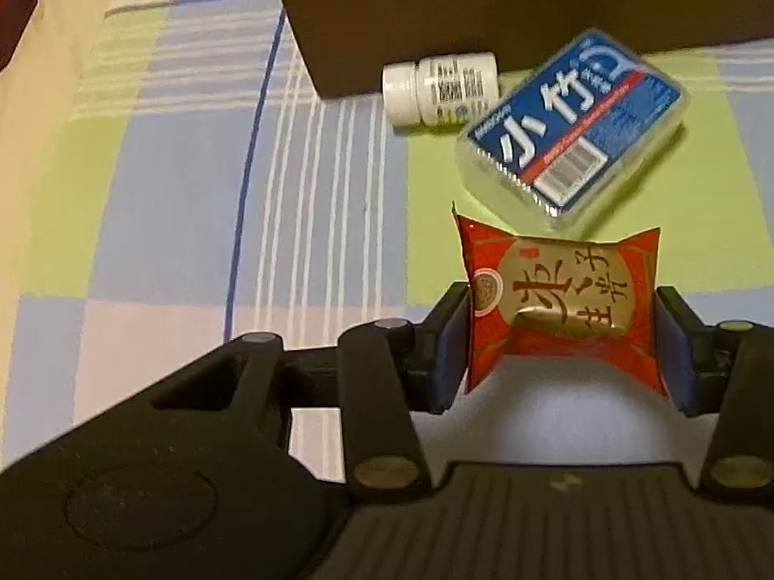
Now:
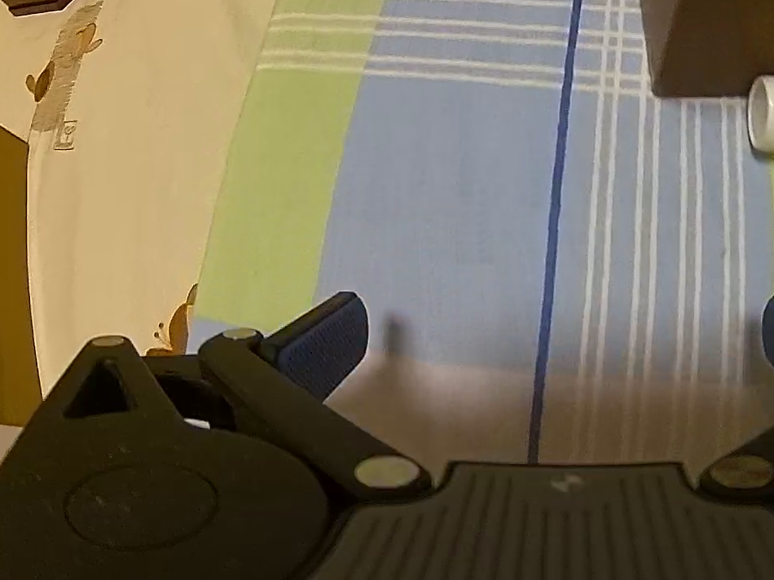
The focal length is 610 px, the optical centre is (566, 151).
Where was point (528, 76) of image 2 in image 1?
[235, 100]
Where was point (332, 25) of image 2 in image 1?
[114, 83]
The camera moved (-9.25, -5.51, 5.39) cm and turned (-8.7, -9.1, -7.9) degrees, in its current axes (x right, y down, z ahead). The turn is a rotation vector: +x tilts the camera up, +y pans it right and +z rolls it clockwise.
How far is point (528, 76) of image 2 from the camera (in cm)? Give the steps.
Same point in image 1: (235, 100)
Lens distortion: too large to triangulate
Estimated depth: about 21.2 cm
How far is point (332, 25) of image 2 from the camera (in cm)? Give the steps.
Same point in image 1: (114, 83)
Lens distortion: too large to triangulate
Estimated depth: about 22.0 cm
